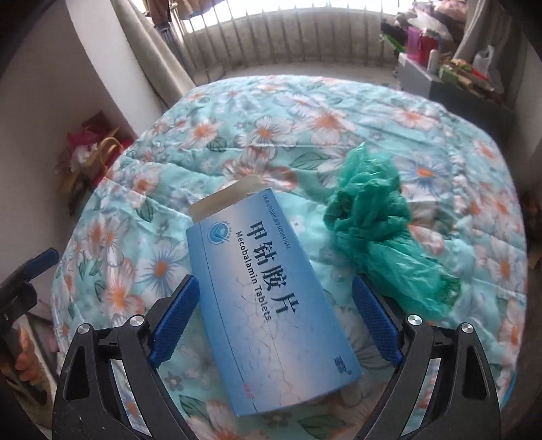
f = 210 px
Is point (400,317) nearer the camera than point (270,236), or is it the reverse? Answer in a sentence.
Between point (270,236) and point (400,317), the nearer to the camera turns out to be point (400,317).
At what distance from the camera does point (343,359) appear? Answer in a sentence.
Looking through the camera, point (343,359) is about 80 mm away.
i need the depth for point (175,97)
Answer in a sentence.
Point (175,97) lies at roughly 1030 mm from the camera.
Please tell me the depth of point (348,265) as seen from the camera. Answer in a sentence.
Point (348,265) lies at roughly 133 mm from the camera.
How much distance lies between point (238,396) and point (277,400), point to point? Answer in a sentence.
A straight line from point (238,396) to point (277,400) would be 20 mm long.
How far does point (238,396) lie from the point of view of this shot? Answer in a sentence.
Point (238,396) lies at roughly 76 mm from the camera.
